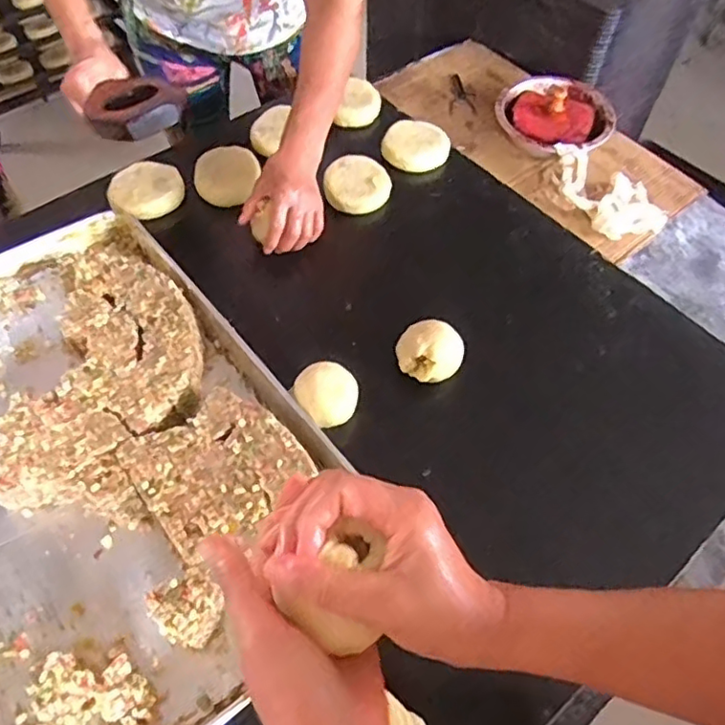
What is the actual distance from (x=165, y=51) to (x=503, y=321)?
79.4 centimetres

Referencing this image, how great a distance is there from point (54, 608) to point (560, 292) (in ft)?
2.313

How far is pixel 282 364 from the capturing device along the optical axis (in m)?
0.773

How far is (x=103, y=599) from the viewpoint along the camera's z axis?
606 millimetres

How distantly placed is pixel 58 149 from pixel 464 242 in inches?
68.55

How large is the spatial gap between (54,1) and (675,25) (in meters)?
1.079

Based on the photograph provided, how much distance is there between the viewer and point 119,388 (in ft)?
2.207

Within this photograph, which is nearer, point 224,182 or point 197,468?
point 197,468

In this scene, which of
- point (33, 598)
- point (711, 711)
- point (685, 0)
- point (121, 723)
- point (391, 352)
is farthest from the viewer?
point (685, 0)

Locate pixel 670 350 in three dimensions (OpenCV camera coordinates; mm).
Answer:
(397, -15, 791)

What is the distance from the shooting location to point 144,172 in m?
0.890

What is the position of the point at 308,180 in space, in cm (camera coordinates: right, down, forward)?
(-7.2, -24.3, 81.9)

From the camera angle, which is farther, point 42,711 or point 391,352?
point 391,352

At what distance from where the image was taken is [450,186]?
930mm

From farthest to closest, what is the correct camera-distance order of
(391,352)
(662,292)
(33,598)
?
(662,292) → (391,352) → (33,598)

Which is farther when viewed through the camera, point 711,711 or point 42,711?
point 42,711

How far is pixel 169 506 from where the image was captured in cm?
60.1

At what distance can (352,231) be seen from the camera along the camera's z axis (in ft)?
2.974

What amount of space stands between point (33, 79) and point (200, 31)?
1.237 m

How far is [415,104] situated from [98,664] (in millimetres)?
960

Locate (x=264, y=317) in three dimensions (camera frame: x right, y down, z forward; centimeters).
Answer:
(-13.1, -6.0, 81.7)

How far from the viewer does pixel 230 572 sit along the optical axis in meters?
0.316

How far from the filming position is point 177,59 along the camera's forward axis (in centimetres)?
110.8
